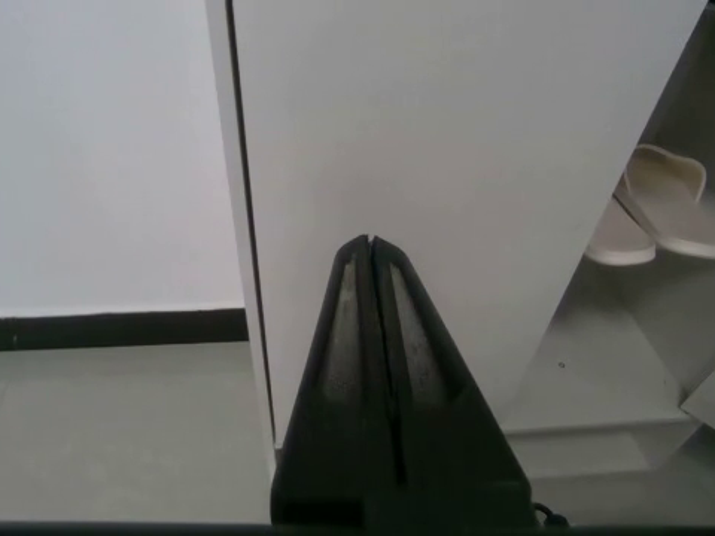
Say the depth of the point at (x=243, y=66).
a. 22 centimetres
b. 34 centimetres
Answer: a.
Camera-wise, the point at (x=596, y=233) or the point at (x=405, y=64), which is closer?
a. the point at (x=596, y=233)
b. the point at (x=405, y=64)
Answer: b.
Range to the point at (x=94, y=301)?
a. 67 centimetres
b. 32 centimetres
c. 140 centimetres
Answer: a.
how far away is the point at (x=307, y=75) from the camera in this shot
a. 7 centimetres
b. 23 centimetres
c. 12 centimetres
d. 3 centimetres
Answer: b.
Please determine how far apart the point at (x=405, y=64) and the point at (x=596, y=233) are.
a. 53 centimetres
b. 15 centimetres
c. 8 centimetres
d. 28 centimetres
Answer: d.
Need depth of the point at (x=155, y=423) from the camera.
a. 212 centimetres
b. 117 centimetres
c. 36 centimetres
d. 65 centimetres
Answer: d.
